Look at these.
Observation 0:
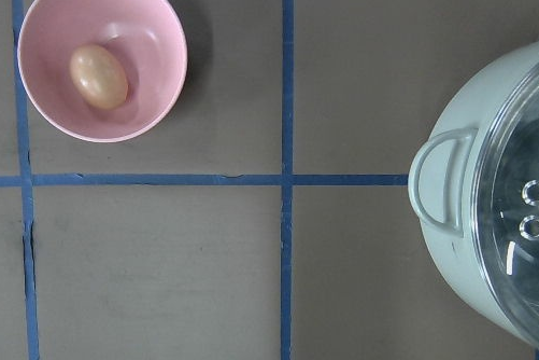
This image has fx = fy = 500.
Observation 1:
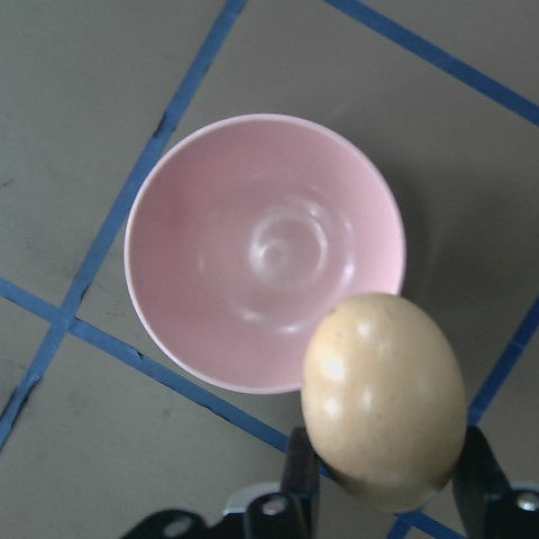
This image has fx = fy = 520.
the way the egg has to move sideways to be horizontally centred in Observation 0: right.
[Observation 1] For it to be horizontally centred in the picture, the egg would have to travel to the left.
